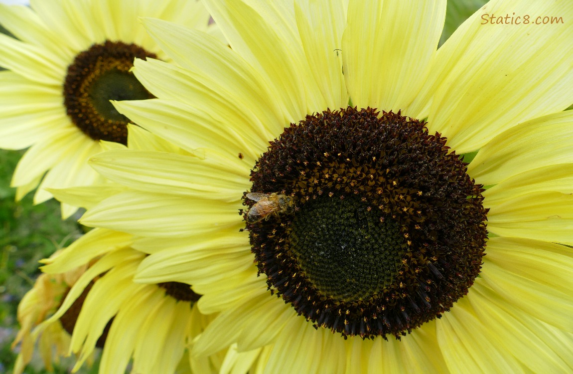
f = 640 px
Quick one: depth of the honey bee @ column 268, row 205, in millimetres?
177 mm
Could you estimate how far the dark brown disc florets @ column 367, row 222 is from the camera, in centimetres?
17.3 cm
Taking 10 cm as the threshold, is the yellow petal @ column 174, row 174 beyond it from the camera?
Yes
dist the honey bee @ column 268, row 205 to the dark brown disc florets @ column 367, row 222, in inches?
1.1 in
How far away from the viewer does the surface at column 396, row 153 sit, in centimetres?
17.0 cm
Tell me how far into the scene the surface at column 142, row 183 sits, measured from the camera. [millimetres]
188 mm
